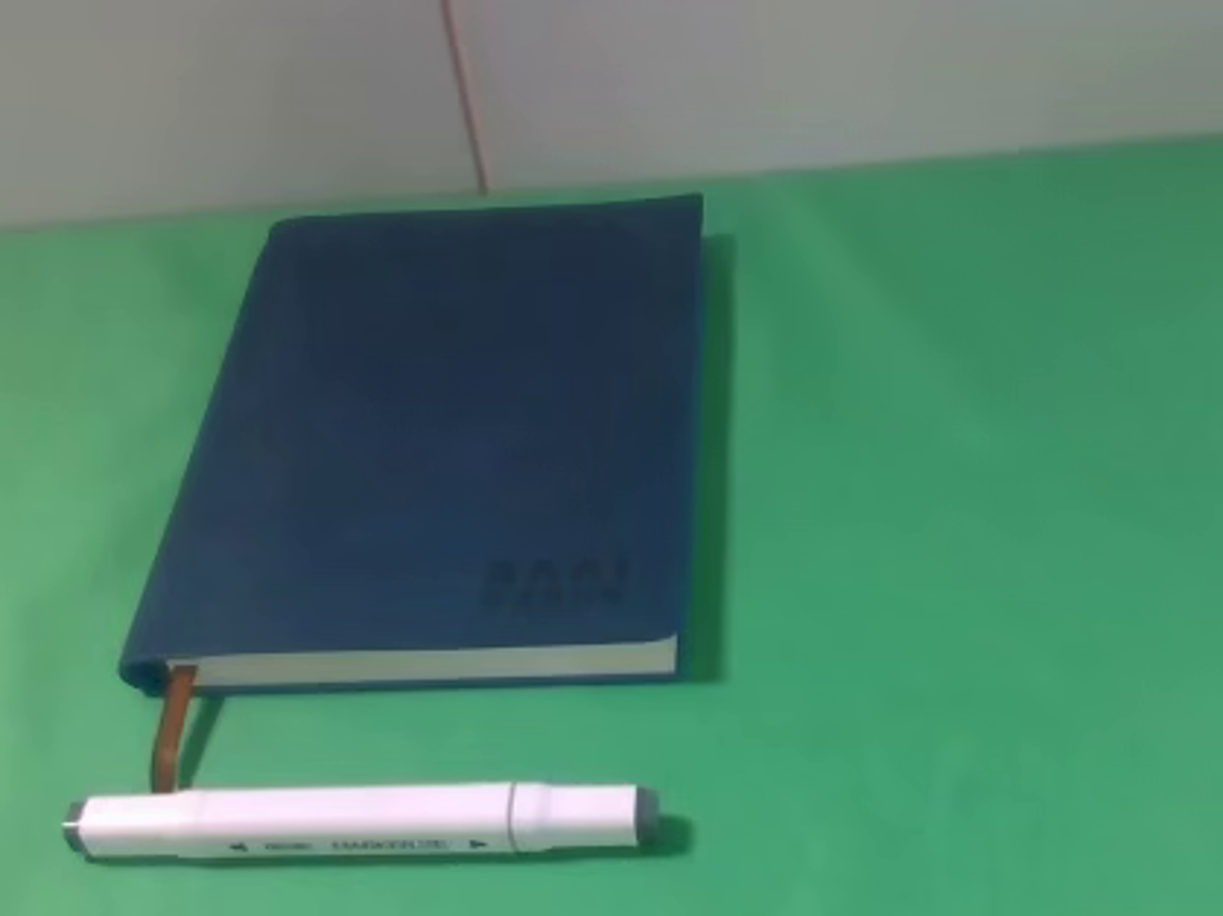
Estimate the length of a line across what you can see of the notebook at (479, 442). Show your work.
True size ≈ 15.8 cm
Opposite edges: (193, 451), (695, 436)
Size in pixels = √((695 - 193)² + (451 - 436)²) = 502 px
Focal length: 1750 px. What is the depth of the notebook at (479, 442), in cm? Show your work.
Distance = focal length · true size / size in pixels = 1750 · 15.8 / 502 = 55.1 cm
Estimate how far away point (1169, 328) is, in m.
0.586
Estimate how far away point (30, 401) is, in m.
0.604
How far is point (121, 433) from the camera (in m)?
0.588
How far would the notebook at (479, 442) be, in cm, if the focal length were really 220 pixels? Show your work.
Distance = focal length · true size / size in pixels = 220 · 15.8 / 502 = 6.9 cm
